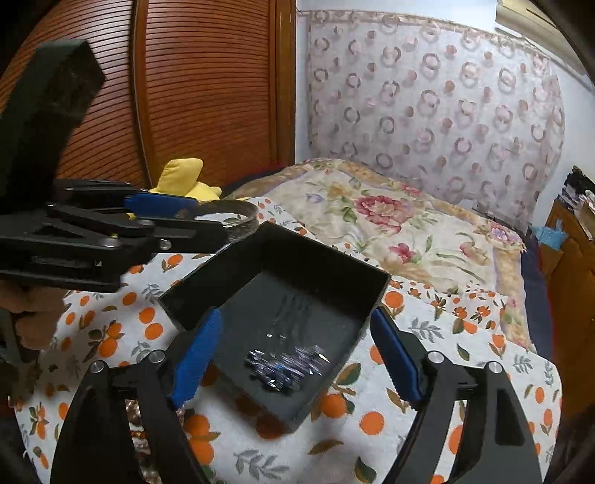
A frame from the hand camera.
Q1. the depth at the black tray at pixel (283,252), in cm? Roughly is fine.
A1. 22 centimeters

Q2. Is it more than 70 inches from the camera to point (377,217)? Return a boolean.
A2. false

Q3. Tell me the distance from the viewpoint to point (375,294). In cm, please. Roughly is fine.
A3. 17 centimeters

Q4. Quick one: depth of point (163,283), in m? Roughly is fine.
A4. 0.23 meters

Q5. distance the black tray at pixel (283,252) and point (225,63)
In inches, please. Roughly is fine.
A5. 39 inches

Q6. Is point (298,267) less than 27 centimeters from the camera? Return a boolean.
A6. true

